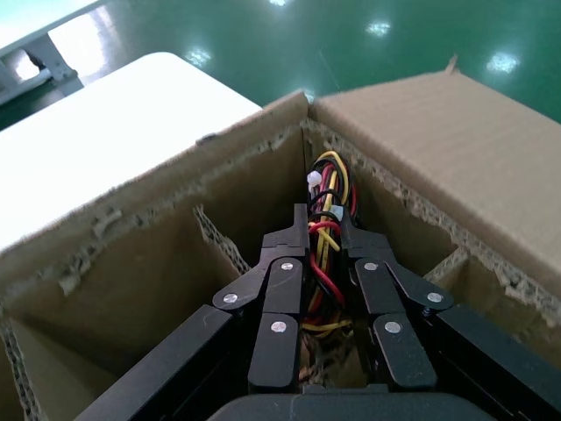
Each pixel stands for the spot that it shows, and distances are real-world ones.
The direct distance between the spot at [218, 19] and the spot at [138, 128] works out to 172.4 cm.
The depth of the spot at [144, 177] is 17.2 cm.
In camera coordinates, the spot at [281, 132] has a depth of 19.9 cm.
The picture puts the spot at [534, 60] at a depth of 160.9 cm.
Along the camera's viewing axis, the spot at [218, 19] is 209.1 cm out.
